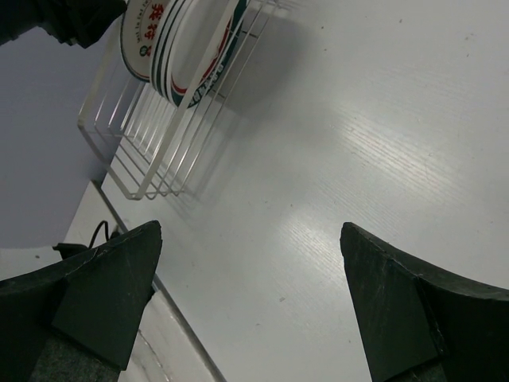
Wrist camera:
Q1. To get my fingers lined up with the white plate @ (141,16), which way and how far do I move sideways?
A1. left 6.5 inches

